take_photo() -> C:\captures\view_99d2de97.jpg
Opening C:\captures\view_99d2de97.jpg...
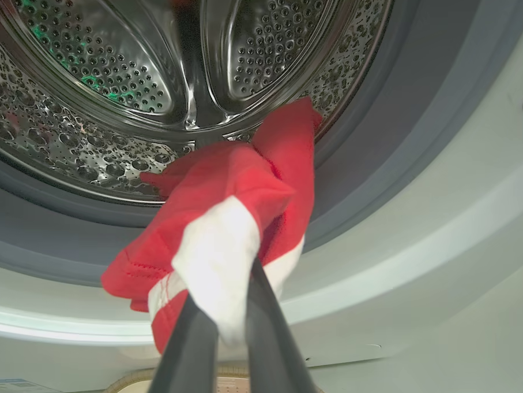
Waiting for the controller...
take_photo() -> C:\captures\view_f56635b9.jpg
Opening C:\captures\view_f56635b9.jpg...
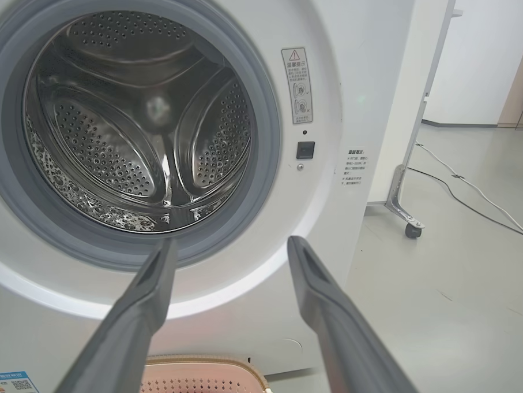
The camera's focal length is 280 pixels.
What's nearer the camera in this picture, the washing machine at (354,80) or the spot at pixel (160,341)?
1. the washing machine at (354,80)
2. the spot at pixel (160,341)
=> 1
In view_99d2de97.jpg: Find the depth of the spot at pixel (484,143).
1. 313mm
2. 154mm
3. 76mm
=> 2
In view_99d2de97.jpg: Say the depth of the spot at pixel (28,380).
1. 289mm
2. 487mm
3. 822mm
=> 1
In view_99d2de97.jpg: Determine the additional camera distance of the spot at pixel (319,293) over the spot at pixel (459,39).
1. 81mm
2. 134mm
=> 2
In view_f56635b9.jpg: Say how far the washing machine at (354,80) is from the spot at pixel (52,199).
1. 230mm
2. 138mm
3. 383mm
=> 3
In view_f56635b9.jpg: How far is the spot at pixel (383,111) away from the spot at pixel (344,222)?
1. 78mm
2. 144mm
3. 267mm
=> 2
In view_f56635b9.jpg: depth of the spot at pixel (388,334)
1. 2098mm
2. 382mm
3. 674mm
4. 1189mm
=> 3
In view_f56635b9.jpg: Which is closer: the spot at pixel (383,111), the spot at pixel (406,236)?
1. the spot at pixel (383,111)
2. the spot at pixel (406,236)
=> 1
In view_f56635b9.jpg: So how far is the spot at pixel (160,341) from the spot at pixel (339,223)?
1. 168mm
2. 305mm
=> 2
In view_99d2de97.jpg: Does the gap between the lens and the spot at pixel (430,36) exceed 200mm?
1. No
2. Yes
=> 1
